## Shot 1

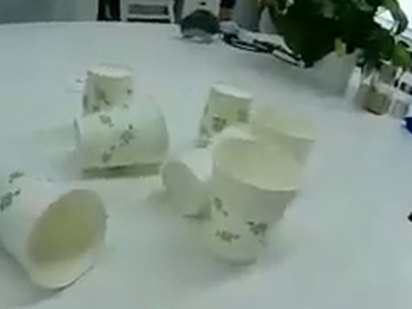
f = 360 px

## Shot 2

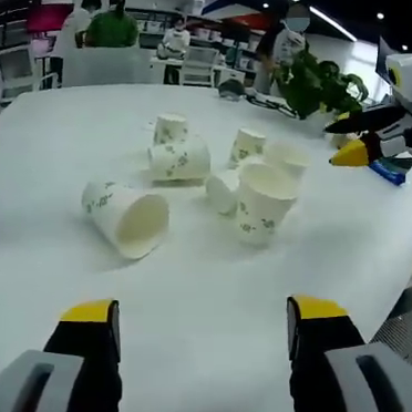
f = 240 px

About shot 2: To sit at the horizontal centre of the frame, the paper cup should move right.
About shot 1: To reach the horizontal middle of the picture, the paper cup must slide right.
